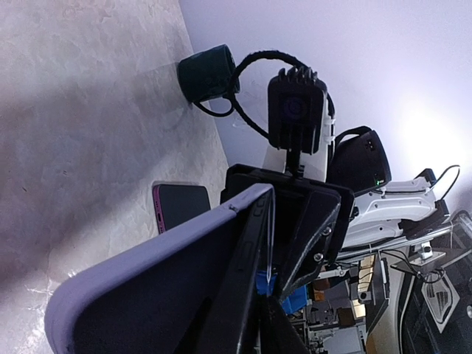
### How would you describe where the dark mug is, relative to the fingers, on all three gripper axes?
Left by 0.051 m / up by 0.064 m / forward by 0.361 m.

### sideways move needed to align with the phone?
Left by 0.069 m.

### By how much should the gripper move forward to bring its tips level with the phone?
About 0.201 m.

